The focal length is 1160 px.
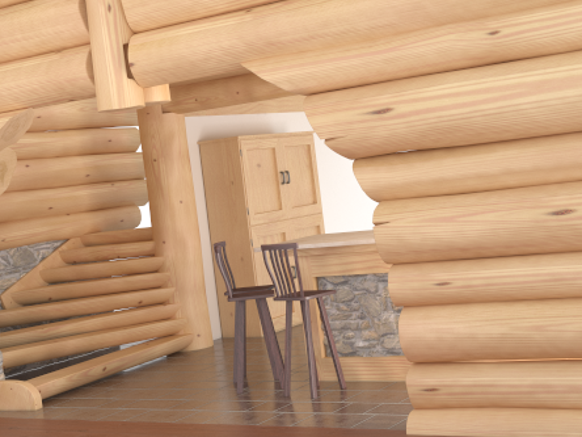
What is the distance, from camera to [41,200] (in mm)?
13358

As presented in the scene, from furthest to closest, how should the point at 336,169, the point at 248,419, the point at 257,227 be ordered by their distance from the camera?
the point at 336,169 > the point at 257,227 > the point at 248,419

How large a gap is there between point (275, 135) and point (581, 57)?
7.28 meters

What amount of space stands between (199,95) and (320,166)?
3958 millimetres

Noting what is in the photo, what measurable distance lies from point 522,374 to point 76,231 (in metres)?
7.30

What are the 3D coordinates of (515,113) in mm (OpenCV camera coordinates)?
(1450, -682, 7698)

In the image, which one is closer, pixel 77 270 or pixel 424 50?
pixel 424 50

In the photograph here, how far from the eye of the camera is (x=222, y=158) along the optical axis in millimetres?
13965

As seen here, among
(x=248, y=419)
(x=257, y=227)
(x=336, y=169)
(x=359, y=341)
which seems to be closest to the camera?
(x=248, y=419)

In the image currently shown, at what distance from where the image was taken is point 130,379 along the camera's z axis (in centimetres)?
1180

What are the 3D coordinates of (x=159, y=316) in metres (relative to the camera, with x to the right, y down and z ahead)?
(-1.51, 1.13, 13.27)

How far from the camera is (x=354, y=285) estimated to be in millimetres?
10437

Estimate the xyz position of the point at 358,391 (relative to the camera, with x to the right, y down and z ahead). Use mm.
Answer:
(563, 1462, 9972)

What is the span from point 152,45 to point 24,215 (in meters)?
4.63

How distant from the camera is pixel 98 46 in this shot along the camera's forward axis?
9353 millimetres

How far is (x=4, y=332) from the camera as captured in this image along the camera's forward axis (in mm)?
12297

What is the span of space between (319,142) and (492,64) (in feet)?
28.9

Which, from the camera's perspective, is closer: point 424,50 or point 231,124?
point 424,50

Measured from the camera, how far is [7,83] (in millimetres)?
10025

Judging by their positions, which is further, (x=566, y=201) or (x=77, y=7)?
(x=77, y=7)

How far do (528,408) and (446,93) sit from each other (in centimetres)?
217

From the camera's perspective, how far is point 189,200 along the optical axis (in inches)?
532

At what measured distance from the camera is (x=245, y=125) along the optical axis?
49.5 feet
